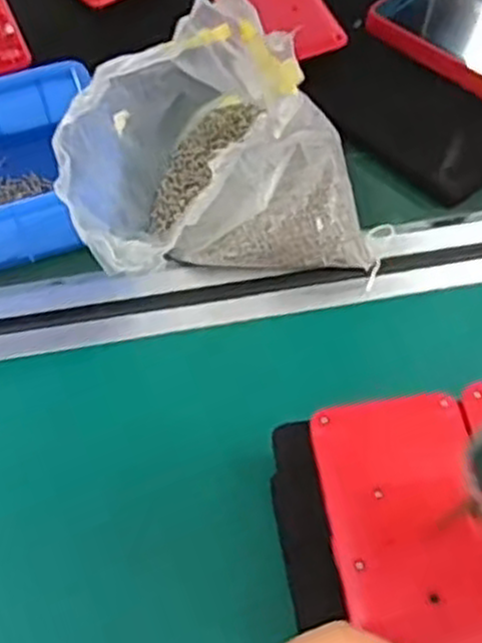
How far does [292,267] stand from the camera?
1.395 ft

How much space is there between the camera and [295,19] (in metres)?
0.49

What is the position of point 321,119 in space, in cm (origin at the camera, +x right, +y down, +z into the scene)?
(4.5, -11.5, 44.9)

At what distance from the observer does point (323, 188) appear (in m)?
0.42

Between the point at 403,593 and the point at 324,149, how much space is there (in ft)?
0.76

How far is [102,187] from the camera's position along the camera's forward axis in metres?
0.38

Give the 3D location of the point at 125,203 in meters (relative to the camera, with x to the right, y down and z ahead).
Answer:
(-0.060, -0.061, 0.401)

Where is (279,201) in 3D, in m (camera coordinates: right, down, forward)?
(0.019, -0.064, 0.417)

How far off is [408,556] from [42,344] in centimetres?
22.1

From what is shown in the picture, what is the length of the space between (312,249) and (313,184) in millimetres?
35

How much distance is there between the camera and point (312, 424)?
32.9 centimetres

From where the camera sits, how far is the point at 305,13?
49.8 cm

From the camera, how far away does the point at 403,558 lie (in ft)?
0.98

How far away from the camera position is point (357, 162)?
0.47m

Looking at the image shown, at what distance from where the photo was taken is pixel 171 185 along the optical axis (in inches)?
17.65
